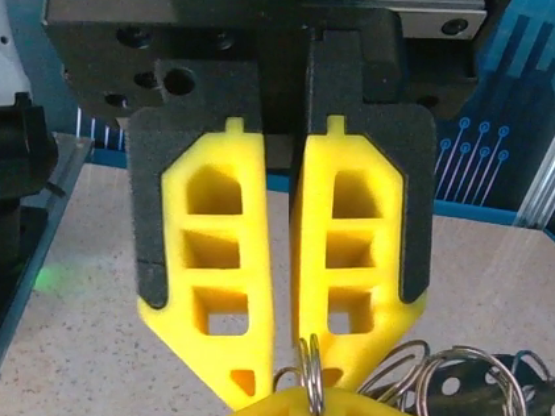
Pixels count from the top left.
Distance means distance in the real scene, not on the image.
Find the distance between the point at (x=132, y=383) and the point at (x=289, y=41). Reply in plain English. The vector from the point at (x=132, y=383) to the point at (x=289, y=41) has a length of 324 mm.
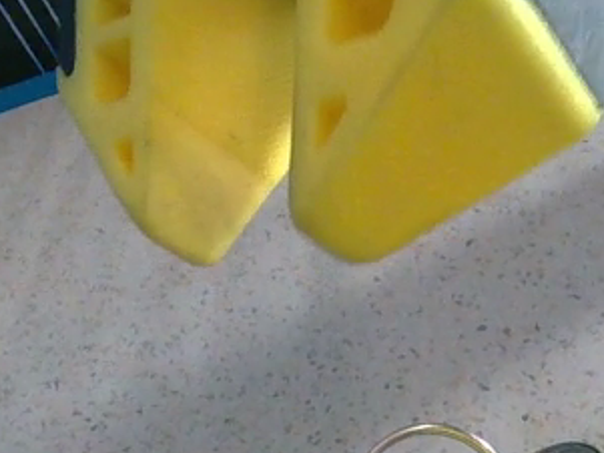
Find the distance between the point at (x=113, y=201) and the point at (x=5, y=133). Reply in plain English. The vector from the point at (x=113, y=201) to the point at (x=5, y=133) has a length of 184 mm.
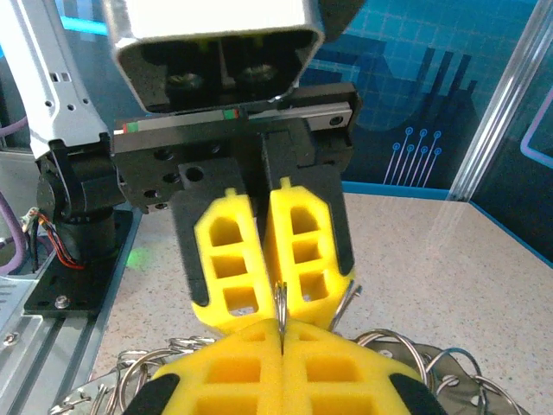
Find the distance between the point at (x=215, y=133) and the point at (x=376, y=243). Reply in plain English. The vector from the point at (x=215, y=133) to the point at (x=376, y=243) has a length of 491 mm.
